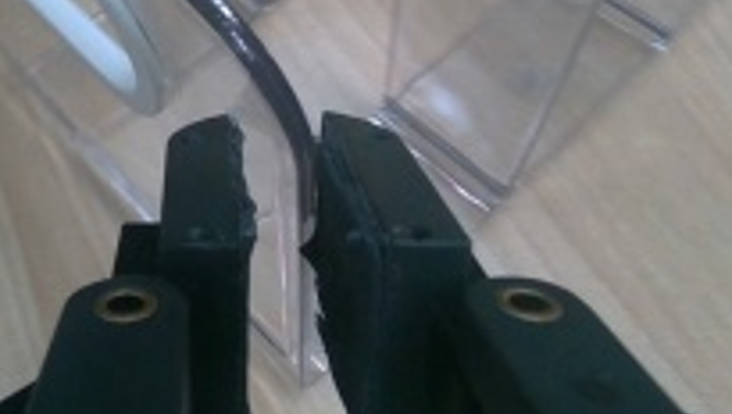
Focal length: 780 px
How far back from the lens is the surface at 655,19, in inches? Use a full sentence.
The distance between the lens and the surface at 655,19 is 10.7 inches.

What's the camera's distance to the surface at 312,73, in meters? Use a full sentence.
In this image, the depth of the surface at 312,73 is roughly 0.253 meters.

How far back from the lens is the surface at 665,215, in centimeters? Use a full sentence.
The depth of the surface at 665,215 is 24.0 centimeters.

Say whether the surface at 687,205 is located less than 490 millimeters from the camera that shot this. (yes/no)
yes

